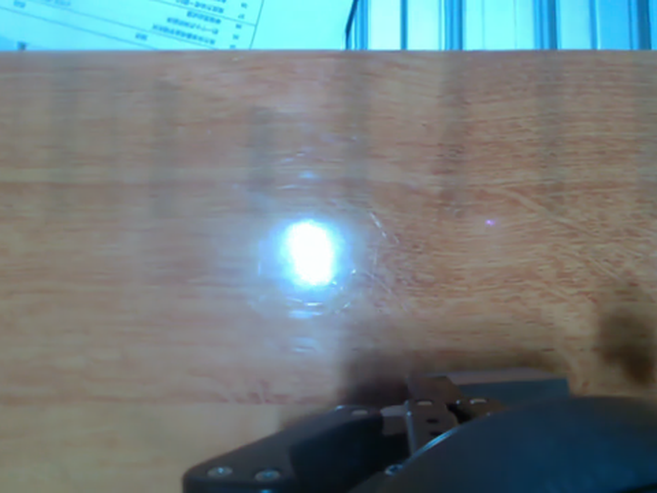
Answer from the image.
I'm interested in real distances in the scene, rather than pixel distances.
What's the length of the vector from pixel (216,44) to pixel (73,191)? It's about 3.8 in.
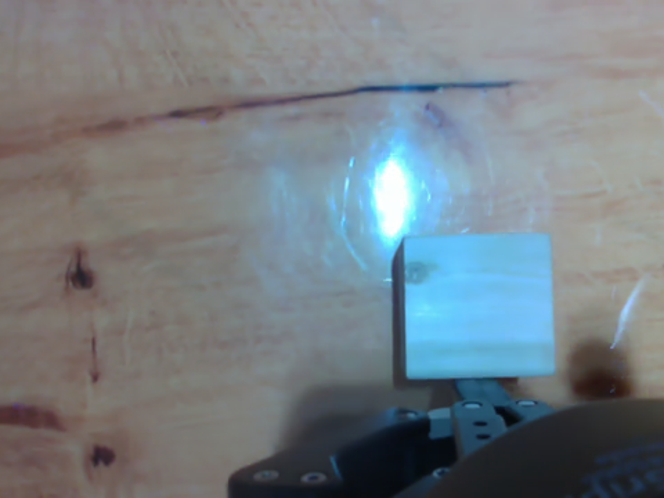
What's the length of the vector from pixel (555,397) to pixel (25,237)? It's about 9.0 in.
